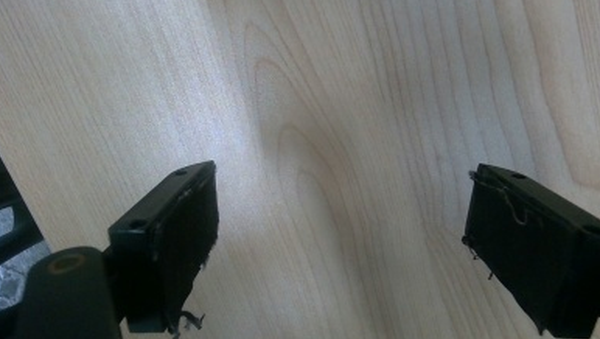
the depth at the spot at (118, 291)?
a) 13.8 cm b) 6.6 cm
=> b)
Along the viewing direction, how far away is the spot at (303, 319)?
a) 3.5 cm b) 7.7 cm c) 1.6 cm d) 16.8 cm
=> d)
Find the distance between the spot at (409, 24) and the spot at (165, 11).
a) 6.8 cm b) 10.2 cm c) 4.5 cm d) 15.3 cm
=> b)
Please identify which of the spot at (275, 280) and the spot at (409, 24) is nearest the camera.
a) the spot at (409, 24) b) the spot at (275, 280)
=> a)
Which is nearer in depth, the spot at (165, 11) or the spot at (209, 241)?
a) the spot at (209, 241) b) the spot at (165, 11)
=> a)
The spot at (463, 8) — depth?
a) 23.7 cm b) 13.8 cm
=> b)
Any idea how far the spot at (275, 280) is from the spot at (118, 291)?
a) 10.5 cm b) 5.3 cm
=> a)
